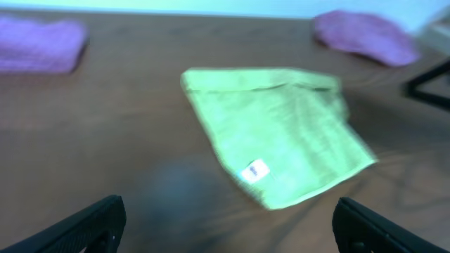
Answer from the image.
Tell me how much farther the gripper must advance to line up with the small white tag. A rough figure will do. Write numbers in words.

one hundred fifty-five millimetres

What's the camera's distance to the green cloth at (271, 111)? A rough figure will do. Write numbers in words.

three hundred sixty-one millimetres

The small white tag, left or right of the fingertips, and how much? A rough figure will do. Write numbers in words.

right: thirty-seven millimetres

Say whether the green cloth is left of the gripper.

no

